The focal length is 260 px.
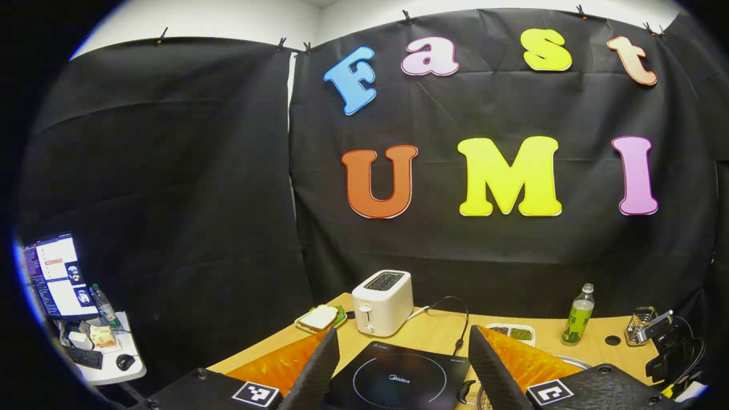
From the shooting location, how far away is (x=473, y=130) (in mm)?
775

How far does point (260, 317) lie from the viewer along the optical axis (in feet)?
3.201

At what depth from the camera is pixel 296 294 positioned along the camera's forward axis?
1113 millimetres

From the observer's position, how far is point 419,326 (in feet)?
2.217

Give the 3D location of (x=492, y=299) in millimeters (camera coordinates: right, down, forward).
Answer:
(431, 370, 749)

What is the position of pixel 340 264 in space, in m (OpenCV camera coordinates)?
(-0.107, 0.280, 1.060)

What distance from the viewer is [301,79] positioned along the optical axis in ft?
3.891

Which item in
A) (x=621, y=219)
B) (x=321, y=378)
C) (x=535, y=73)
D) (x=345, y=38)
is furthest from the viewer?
(x=345, y=38)

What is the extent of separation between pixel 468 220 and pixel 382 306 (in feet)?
1.406

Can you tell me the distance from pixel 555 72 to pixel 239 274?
1.472 m

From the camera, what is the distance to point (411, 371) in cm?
42.1

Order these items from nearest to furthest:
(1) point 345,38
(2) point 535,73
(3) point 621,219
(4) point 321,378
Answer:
(4) point 321,378 → (3) point 621,219 → (2) point 535,73 → (1) point 345,38

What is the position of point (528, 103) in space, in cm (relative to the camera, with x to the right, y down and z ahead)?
(51.7, -39.9, 66.1)

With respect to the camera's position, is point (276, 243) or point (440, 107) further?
point (276, 243)

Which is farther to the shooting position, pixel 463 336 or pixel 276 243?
pixel 276 243

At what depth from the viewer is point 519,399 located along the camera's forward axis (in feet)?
0.168

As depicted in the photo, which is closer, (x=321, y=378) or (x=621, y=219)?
(x=321, y=378)

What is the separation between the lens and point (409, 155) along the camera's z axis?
90.2 centimetres

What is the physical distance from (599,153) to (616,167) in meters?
0.078

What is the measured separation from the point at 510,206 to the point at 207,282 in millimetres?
1158

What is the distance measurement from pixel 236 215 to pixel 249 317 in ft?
1.614

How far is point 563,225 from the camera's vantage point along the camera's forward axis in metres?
0.623

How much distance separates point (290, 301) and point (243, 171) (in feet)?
2.235
